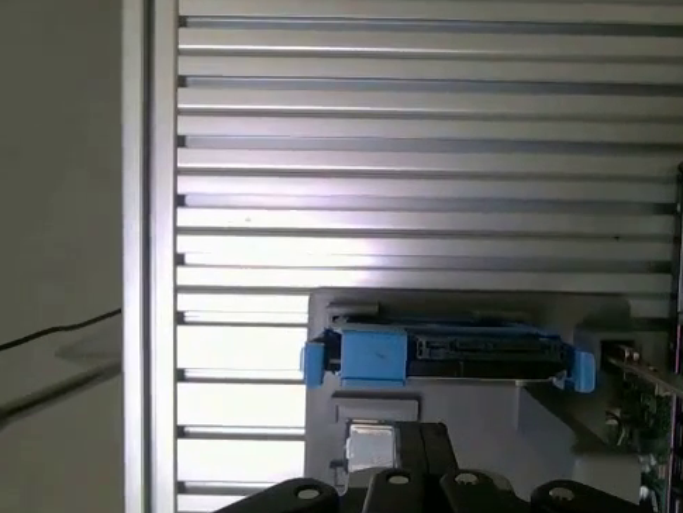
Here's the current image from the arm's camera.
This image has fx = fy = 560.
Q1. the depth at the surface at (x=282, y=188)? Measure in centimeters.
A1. Approx. 38.0 cm

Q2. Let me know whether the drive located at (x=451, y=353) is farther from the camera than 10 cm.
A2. Yes

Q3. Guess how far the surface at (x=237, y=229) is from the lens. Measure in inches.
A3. Approx. 15.1 in

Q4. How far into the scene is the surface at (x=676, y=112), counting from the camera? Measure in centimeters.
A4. Approx. 36.2 cm

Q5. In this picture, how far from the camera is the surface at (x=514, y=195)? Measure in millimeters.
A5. Approx. 369 mm

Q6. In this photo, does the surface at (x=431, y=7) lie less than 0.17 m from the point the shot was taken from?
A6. No

